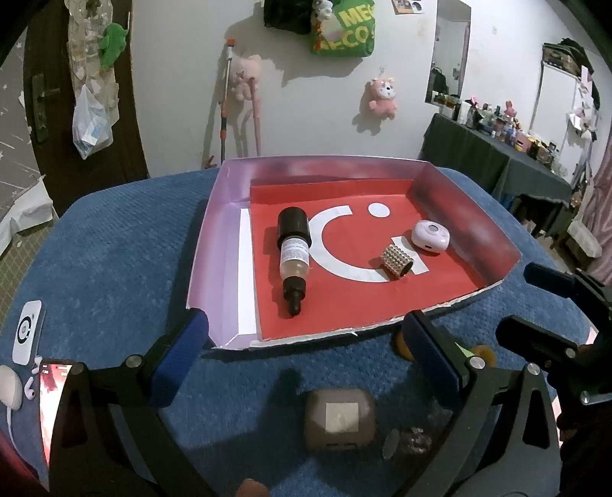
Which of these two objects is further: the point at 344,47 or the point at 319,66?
the point at 319,66

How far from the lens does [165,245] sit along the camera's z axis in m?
0.258

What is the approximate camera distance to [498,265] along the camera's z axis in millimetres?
209

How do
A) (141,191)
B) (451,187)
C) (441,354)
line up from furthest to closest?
(141,191) > (451,187) > (441,354)

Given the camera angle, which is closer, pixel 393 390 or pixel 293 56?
pixel 393 390

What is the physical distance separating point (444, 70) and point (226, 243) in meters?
1.660

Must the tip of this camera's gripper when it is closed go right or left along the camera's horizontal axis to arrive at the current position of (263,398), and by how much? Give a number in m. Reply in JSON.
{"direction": "left", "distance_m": 0.030}

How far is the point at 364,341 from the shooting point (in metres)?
0.186

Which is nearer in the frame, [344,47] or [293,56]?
[344,47]

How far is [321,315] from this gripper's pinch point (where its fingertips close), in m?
0.080

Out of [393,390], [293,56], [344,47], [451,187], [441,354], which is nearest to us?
[441,354]

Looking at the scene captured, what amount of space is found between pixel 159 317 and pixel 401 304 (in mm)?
235

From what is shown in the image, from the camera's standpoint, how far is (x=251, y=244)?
268mm

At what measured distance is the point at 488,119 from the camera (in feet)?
3.472

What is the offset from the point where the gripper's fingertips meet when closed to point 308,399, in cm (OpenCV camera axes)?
(0.4, 7.3, 0.8)

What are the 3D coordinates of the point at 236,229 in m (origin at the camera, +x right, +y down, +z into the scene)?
(-0.083, -0.018, 0.285)

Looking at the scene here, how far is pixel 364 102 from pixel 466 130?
611mm

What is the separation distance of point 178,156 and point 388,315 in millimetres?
1471

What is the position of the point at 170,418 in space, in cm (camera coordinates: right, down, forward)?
(-10.2, 13.3, 12.2)

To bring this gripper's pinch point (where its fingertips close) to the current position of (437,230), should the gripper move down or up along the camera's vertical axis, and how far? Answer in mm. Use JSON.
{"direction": "up", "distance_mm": 52}

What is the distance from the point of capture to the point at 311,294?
22.1 cm

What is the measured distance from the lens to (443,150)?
3.895ft

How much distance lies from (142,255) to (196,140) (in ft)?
4.004

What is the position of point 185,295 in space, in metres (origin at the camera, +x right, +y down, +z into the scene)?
(-0.118, 0.051, 0.210)

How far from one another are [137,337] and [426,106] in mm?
1697

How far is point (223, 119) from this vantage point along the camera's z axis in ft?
3.373

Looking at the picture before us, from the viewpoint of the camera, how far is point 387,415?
136mm
